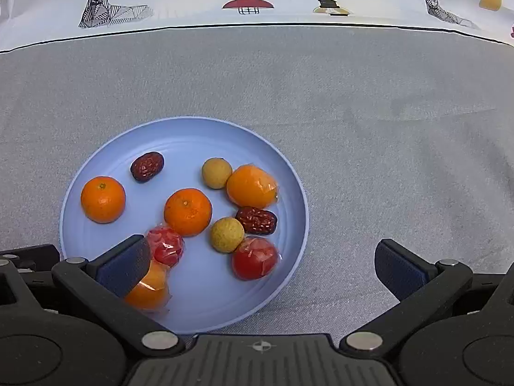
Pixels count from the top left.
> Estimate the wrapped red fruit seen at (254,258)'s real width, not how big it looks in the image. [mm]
30 millimeters, roughly.
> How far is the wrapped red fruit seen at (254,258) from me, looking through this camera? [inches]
It's 9.5 inches away.
